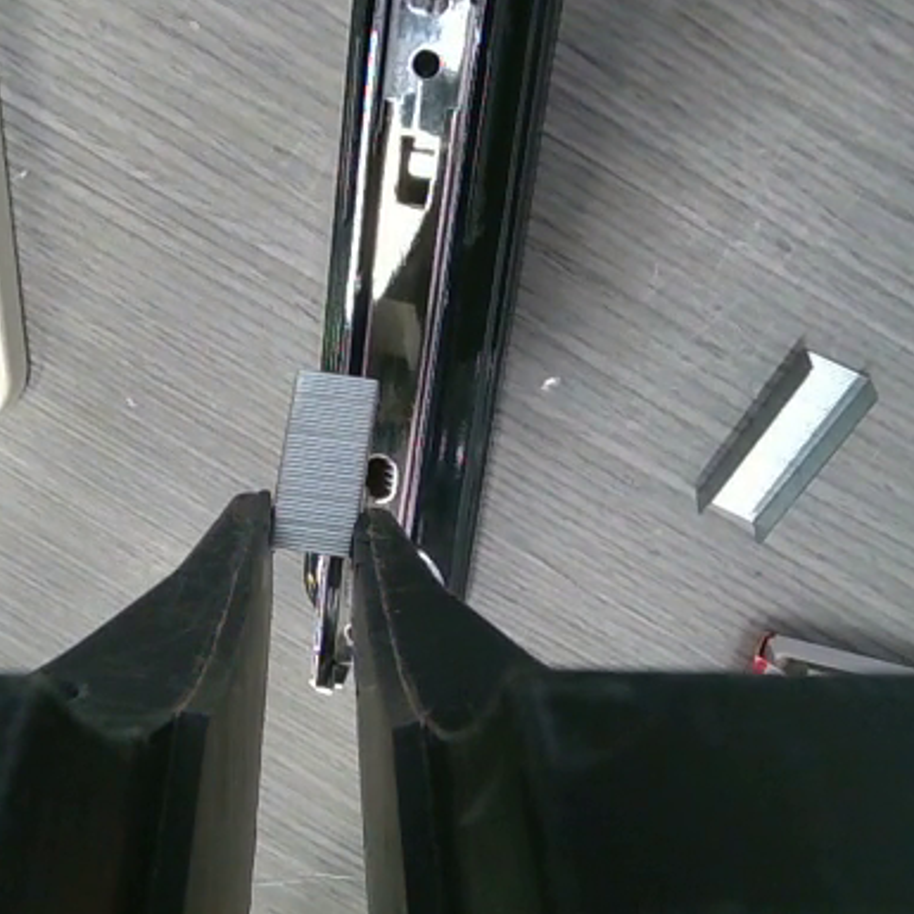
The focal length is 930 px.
In reality, the silver staple strip at pixel (316, 504) is 0.012 metres wide.
Based on the photo, the length of the silver staple strip at pixel (316, 504) is estimated at 0.026 metres.
